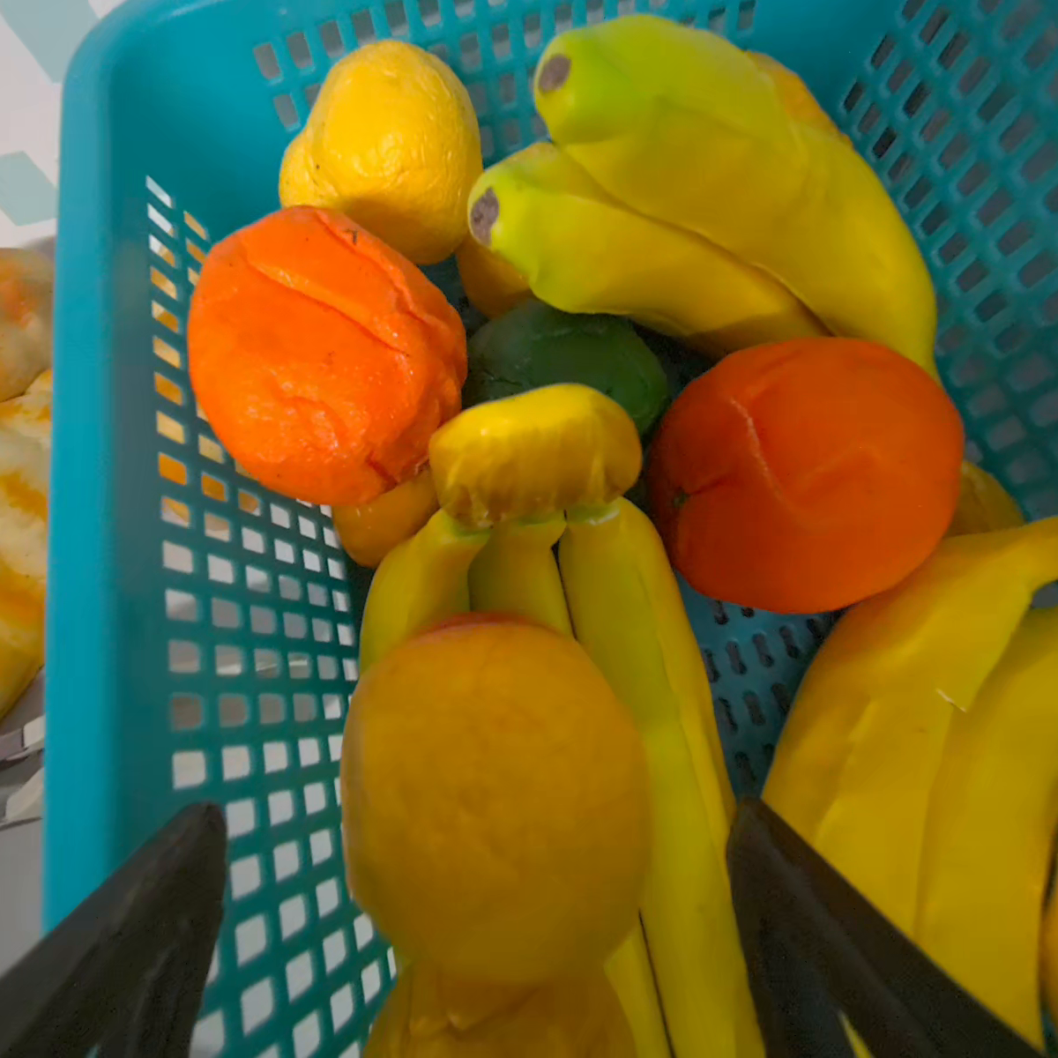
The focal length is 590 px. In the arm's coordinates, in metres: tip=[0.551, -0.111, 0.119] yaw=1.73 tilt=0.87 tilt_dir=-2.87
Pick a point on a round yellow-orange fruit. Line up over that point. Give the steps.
Round yellow-orange fruit: at (495, 787)
Spot straight below the gripper: (470, 844)
Error right in the picture ≈ 0.004 m
Error up in the picture ≈ 0.007 m
Picture right, in the arm's axes = (cos(yaw), sin(yaw)) = (cos(1.73), sin(1.73)) = (-0.159, 0.987)
Picture up, in the arm's axes = (-sin(yaw), cos(yaw)) = (-0.987, -0.159)
Move = error right · picture right + error up · picture up = 0.004 · (-0.159, 0.987) + 0.007 · (-0.987, -0.159) = (-0.008, 0.003) m
Goal = tip + move = (0.551, -0.111) + (-0.008, 0.003) = (0.543, -0.108) m
Distance to move = √((-0.008)² + 0.003²) = 0.009 m
Lined up to begin with (within 0.02 m)? 0.009 < 0.02, so yes
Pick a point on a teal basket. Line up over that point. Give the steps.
Teal basket: at (103, 459)
Spot straight below the gripper: (470, 844)
Error right in the picture ≈ -0.077 m
Error up in the picture ≈ 0.067 m
Picture right, in the arm's axes = (cos(yaw), sin(yaw)) = (cos(1.73), sin(1.73)) = (-0.159, 0.987)
Picture up, in the arm's axes = (-sin(yaw), cos(yaw)) = (-0.987, -0.159)
Move = error right · picture right + error up · picture up = -0.077 · (-0.159, 0.987) + 0.067 · (-0.987, -0.159) = (-0.054, -0.087) m
Goal = tip + move = (0.551, -0.111) + (-0.054, -0.087) = (0.497, -0.198) m
Distance to move = √((-0.054)² + (-0.087)²) = 0.102 m
Lined up to begin with (within 0.02 m)? 0.102 ≥ 0.02, so no
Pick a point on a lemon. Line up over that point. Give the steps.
Lemon: at (385, 146)
Spot straight below the gripper: (470, 844)
Error right in the picture ≈ -0.024 m
Error up in the picture ≈ 0.161 m
Picture right, in the arm's axes = (cos(yaw), sin(yaw)) = (cos(1.73), sin(1.73)) = (-0.159, 0.987)
Picture up, in the arm's axes = (-sin(yaw), cos(yaw)) = (-0.987, -0.159)
Move = error right · picture right + error up · picture up = -0.024 · (-0.159, 0.987) + 0.161 · (-0.987, -0.159) = (-0.155, -0.049) m
Goal = tip + move = (0.551, -0.111) + (-0.155, -0.049) = (0.396, -0.160) m
Distance to move = √((-0.155)² + (-0.049)²) = 0.163 m
Lined up to begin with (within 0.02 m)? 0.163 ≥ 0.02, so no
